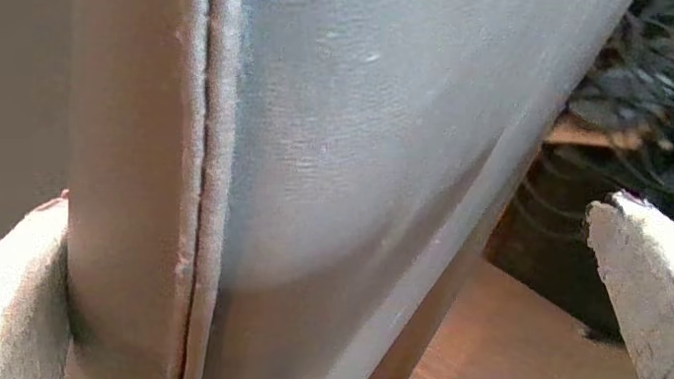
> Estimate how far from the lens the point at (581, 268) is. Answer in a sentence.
The point at (581, 268) appears at a camera distance of 96.2 cm.
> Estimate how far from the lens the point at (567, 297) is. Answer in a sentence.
The point at (567, 297) appears at a camera distance of 100.0 cm.
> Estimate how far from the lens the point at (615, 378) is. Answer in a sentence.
The point at (615, 378) appears at a camera distance of 104.1 cm.
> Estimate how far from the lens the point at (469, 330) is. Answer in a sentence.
The point at (469, 330) appears at a camera distance of 101.7 cm.
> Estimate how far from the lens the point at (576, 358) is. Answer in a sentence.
The point at (576, 358) appears at a camera distance of 104.4 cm.
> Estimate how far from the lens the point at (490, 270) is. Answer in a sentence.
The point at (490, 270) appears at a camera distance of 111.4 cm.
